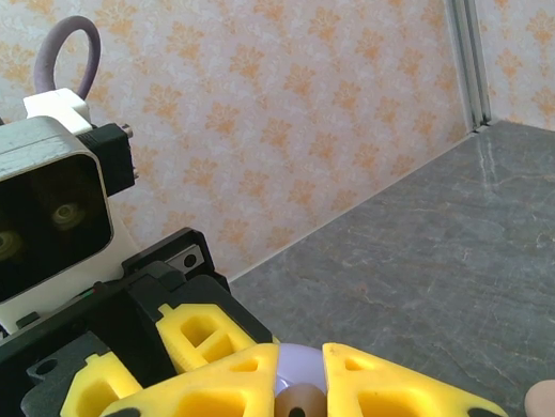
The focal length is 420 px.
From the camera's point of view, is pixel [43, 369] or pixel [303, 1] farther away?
pixel [303, 1]
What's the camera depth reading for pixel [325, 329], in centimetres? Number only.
51.4
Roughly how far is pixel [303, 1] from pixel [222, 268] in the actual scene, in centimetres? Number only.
46.8
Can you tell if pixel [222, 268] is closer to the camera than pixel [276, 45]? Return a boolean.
false
